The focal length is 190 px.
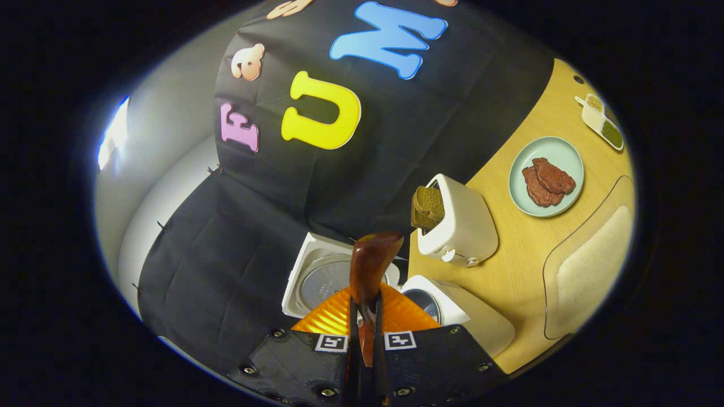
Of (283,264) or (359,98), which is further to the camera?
(283,264)

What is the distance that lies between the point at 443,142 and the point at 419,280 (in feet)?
1.523

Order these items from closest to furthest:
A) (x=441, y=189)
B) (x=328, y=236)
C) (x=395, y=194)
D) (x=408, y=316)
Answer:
(x=408, y=316) → (x=441, y=189) → (x=395, y=194) → (x=328, y=236)

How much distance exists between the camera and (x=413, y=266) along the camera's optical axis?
0.718 metres

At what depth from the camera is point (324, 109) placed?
1.779 ft

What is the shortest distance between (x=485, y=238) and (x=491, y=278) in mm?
122

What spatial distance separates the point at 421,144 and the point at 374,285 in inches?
21.73

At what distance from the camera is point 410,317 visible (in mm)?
84

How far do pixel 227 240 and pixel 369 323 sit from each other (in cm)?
122.5

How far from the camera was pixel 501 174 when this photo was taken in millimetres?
431

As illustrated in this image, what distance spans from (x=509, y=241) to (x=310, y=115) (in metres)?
0.753

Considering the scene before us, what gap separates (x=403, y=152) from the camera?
0.576m

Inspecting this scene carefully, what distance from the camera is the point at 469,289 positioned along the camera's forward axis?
0.371 m

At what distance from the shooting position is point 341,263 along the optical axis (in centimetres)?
34.3

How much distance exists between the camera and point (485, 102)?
1.227ft

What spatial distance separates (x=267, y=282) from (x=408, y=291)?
94.2 centimetres

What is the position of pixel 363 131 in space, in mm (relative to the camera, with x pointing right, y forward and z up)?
(4, 567, 285)

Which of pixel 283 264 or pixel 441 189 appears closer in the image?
pixel 441 189

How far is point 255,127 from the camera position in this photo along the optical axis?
63.7 cm

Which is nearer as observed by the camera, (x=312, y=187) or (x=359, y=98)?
(x=359, y=98)

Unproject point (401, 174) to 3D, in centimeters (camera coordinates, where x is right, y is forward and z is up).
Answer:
(13.6, 62.8, 12.8)

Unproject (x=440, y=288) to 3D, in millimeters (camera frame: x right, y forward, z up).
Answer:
(147, 292, -174)

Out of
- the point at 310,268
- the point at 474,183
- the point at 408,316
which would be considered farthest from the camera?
the point at 474,183
